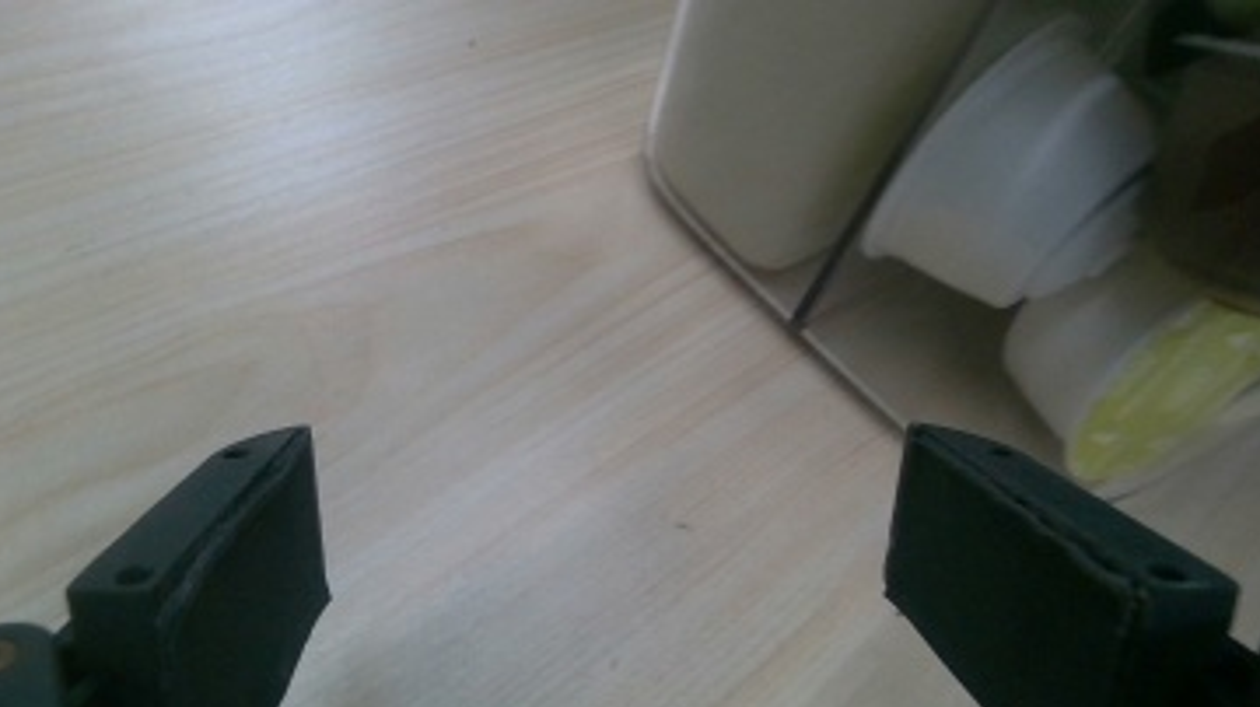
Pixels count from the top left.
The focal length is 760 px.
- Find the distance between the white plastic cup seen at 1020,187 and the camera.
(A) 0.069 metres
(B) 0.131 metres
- (B) 0.131 metres
